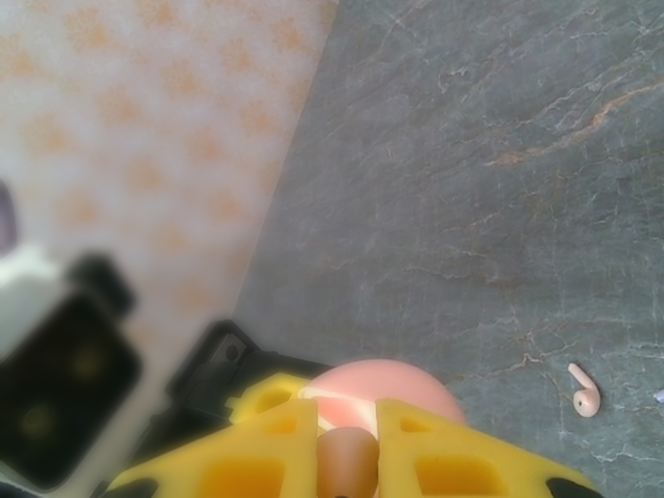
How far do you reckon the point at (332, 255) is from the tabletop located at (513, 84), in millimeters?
255 millimetres
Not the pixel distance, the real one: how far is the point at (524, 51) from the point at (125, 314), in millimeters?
404 millimetres
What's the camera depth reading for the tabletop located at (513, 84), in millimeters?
427 millimetres
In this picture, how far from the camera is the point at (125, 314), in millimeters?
162 millimetres
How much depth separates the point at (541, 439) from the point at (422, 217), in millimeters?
144 millimetres
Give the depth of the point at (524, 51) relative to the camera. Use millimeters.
428 millimetres
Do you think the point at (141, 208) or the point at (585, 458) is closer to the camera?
the point at (585, 458)
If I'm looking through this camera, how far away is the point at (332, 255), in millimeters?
561 millimetres
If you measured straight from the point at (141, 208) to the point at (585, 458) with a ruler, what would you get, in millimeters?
605 millimetres
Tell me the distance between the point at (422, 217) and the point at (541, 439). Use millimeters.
216 millimetres
